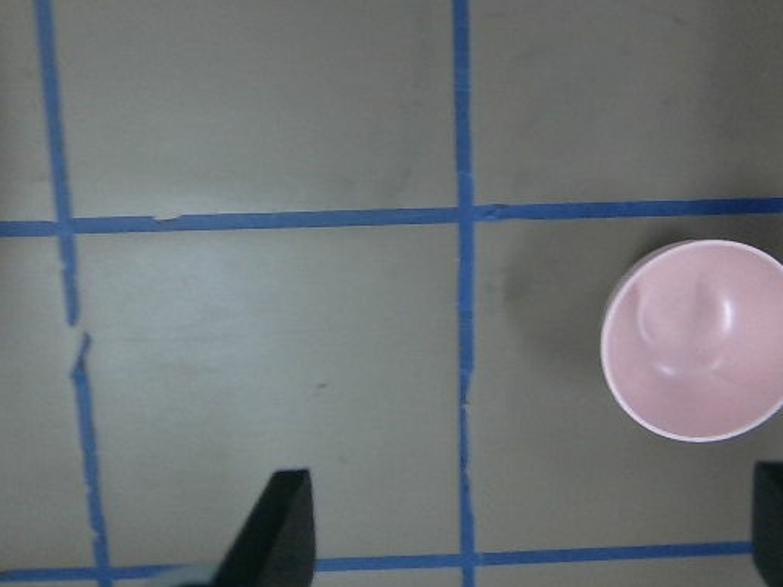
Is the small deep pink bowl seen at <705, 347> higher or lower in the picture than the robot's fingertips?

higher

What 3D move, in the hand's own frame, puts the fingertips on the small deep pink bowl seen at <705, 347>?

right by 13.2 centimeters; down by 5.3 centimeters; forward by 29.6 centimeters

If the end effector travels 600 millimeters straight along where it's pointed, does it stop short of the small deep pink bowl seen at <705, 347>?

nope

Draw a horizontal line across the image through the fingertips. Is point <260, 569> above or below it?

below

